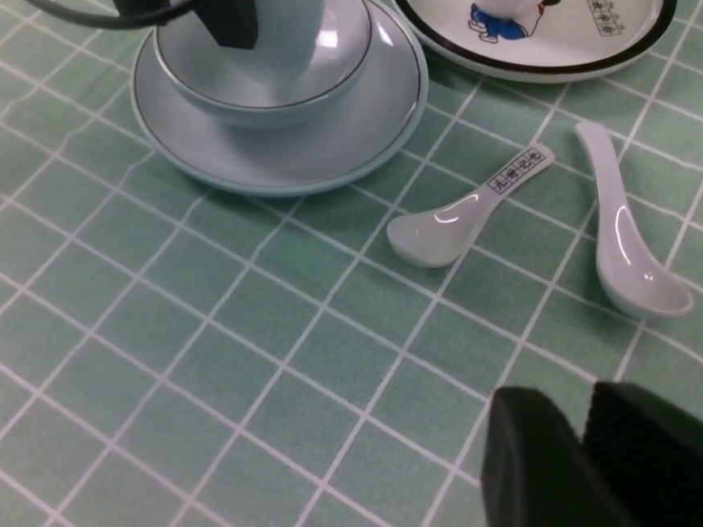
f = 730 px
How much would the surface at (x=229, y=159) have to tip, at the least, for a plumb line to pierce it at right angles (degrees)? 17°
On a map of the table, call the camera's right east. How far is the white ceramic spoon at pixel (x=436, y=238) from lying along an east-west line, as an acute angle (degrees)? 37°
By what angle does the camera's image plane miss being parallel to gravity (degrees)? 60°
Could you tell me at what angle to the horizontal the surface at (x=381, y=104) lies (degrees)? 17°
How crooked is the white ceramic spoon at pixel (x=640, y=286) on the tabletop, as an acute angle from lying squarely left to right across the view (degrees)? 80°
